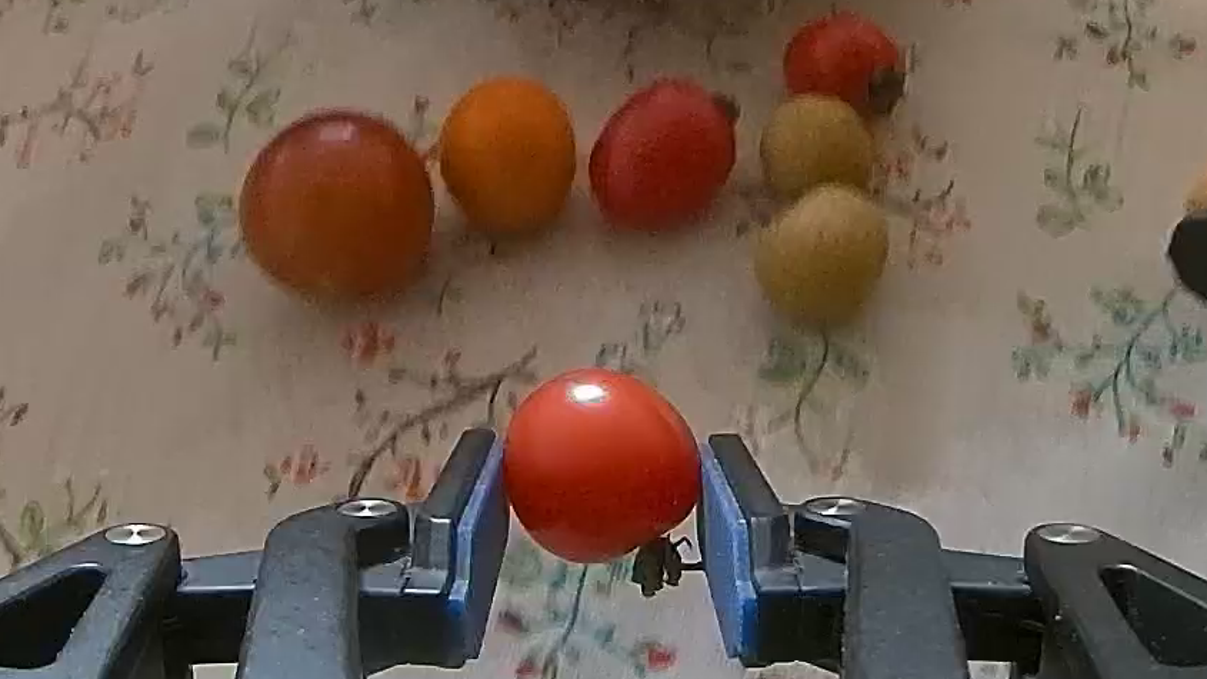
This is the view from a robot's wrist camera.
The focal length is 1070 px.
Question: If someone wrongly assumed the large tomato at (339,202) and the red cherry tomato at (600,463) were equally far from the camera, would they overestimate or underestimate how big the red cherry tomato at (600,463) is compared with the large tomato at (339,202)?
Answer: overestimate

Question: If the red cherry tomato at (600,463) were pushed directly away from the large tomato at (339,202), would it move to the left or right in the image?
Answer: right

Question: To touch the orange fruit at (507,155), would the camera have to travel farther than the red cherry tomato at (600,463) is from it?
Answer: yes

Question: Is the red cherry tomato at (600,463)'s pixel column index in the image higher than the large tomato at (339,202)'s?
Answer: yes

